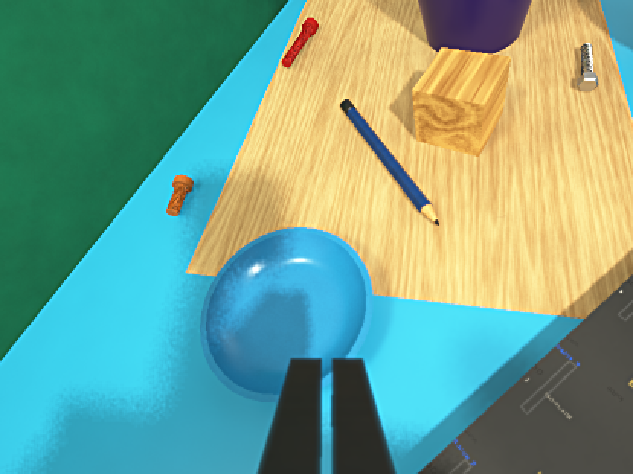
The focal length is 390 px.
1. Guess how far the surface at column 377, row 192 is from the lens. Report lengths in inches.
The surface at column 377, row 192 has a depth from the camera of 8.6 inches.
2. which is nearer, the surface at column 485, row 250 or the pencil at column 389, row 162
In this photo, of the surface at column 485, row 250 and the pencil at column 389, row 162, the one closer to the camera is the surface at column 485, row 250.
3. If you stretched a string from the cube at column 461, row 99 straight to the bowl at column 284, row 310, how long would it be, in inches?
Measured point to point, the cube at column 461, row 99 and the bowl at column 284, row 310 are 5.3 inches apart.
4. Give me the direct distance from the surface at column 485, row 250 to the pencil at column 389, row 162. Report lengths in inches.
From the surface at column 485, row 250 to the pencil at column 389, row 162 it is 2.8 inches.
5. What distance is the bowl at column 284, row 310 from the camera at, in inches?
The bowl at column 284, row 310 appears at a camera distance of 7.6 inches.
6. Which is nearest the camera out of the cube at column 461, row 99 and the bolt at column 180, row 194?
Weighing the cube at column 461, row 99 against the bolt at column 180, row 194 for camera distance, the nearer is the cube.
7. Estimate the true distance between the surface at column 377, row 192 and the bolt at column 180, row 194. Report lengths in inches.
The distance from the surface at column 377, row 192 to the bolt at column 180, row 194 is 4.9 inches.
